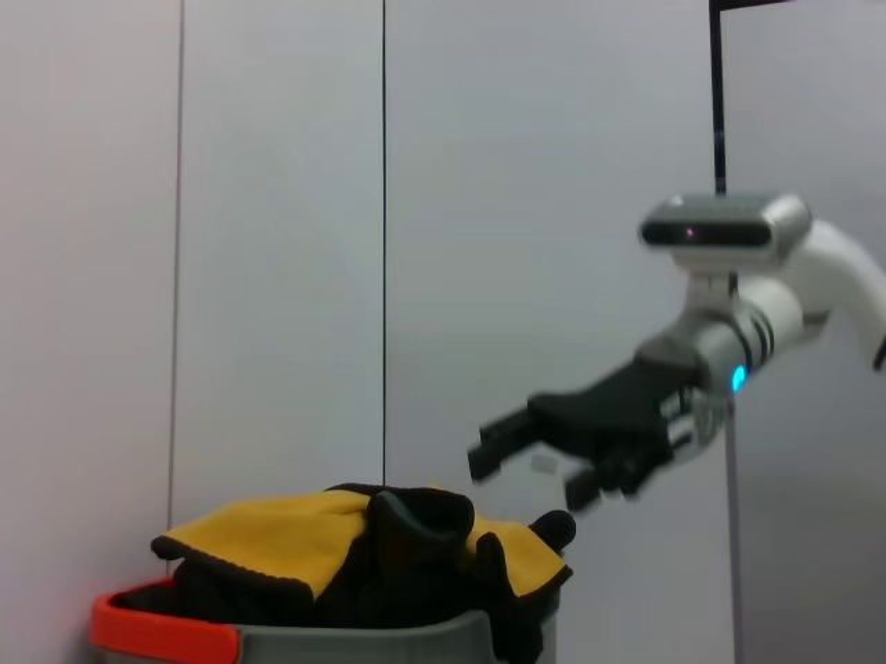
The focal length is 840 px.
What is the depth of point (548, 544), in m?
0.669
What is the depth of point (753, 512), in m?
0.946
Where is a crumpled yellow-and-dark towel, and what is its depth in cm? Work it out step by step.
Position in the image: (363, 558)
Endpoints: (166, 532), (560, 588)
Size in pixels = √((560 − 166)² + (588 − 532)²) = 398 px
Real size ≈ 27.4 cm
Depth = focal length × real size / size in pixels = 840 × 27.4 / 398 = 57.8 cm
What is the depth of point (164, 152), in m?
0.660
